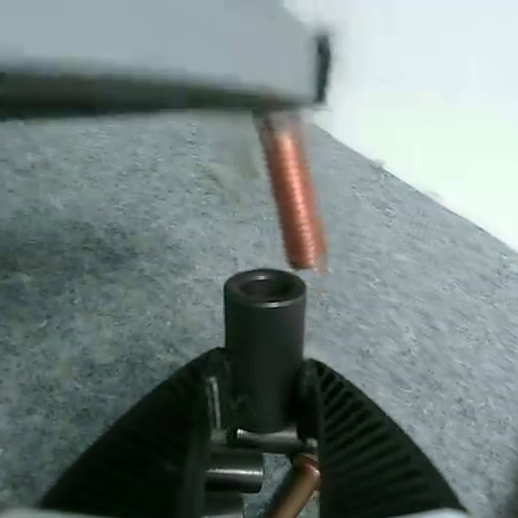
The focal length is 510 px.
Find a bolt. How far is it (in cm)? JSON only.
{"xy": [288, 492], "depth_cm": 21.5}
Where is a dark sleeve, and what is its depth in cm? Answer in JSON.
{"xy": [264, 328], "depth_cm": 11.6}
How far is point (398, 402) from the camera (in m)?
0.279
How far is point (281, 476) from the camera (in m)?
0.227
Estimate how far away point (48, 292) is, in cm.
26.7
